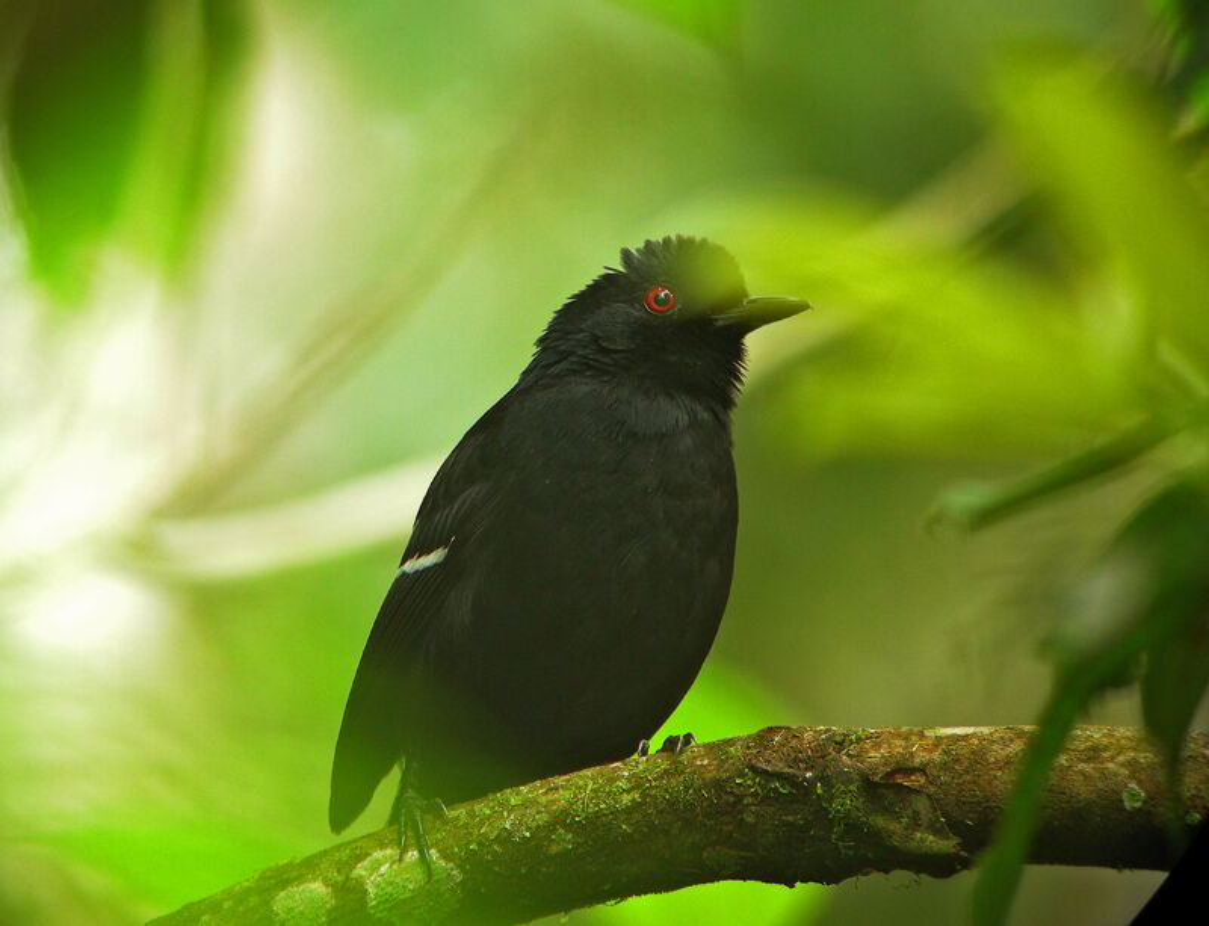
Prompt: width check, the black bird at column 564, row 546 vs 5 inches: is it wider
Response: no

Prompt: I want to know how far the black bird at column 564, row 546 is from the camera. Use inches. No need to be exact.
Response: 15

